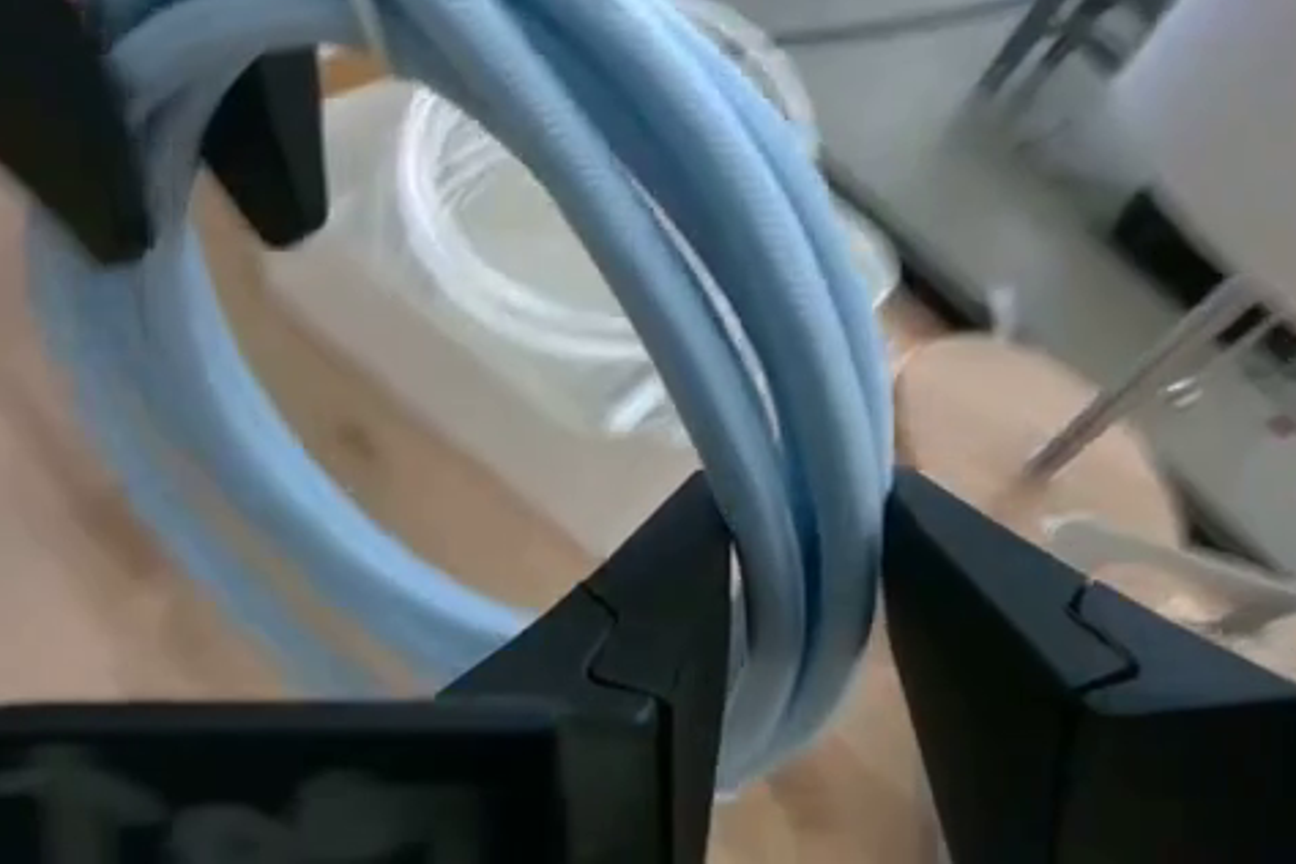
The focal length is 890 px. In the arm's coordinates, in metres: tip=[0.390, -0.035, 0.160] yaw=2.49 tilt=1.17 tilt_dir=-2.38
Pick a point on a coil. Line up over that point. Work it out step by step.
Coil: at (794, 498)
Spot straight below the gripper: (824, 522)
Offset right in the picture ≈ -0.009 m
Offset up in the picture ≈ -0.007 m, after correcting for the viewing angle (in raw pixels, the point is above the landing spot)
Picture right, in the arm's axes = (cos(yaw), sin(yaw)) = (cos(2.49), sin(2.49)) = (-0.795, 0.606)
Picture up, in the arm's axes = (-sin(yaw), cos(yaw)) = (-0.606, -0.795)
Move = offset right × picture right + offset up × picture up = -0.009 × (-0.795, 0.606) + (-0.007) × (-0.606, -0.795) = (0.011, 0.000) m
New position = tip + move = (0.390, -0.035) + (0.011, 0.000) = (0.401, -0.035) m
Length of the move = √(0.011² + 0.000²) = 0.011 m
Already lined up (within 0.02 m)? 0.011 < 0.02, so yes
